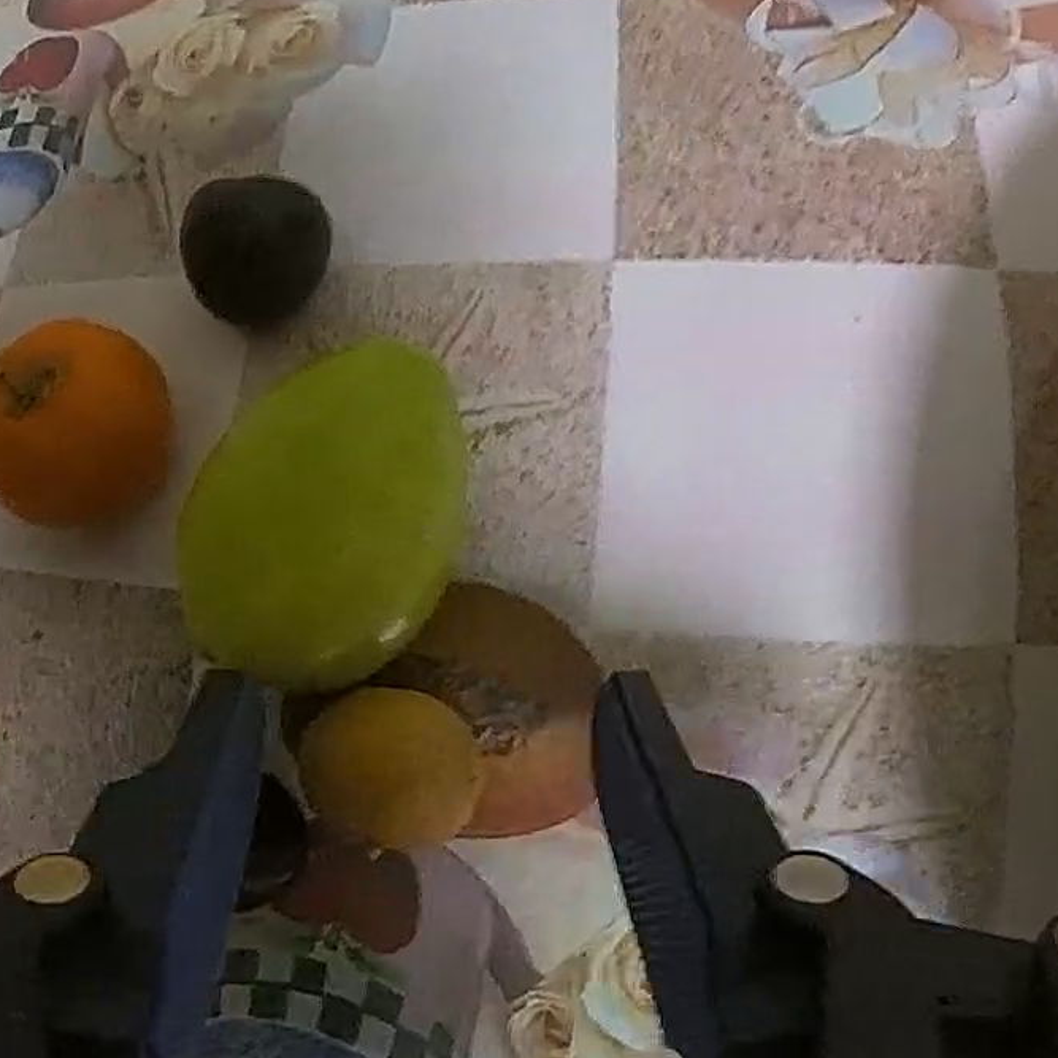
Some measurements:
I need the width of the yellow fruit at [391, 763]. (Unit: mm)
roughly 25 mm
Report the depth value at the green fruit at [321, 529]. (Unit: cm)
roughly 12.4 cm
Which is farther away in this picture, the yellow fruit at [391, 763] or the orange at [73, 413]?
the orange
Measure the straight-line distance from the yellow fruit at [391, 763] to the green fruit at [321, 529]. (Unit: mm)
roughly 33 mm
